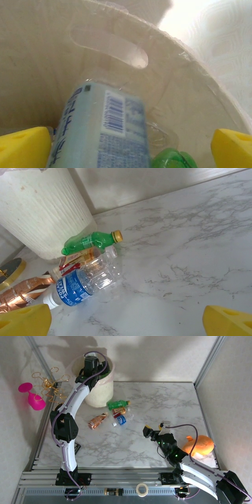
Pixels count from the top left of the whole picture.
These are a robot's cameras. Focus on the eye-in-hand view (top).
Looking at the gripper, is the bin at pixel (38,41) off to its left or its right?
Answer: left
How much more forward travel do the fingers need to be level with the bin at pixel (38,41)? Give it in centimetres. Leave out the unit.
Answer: 10.9
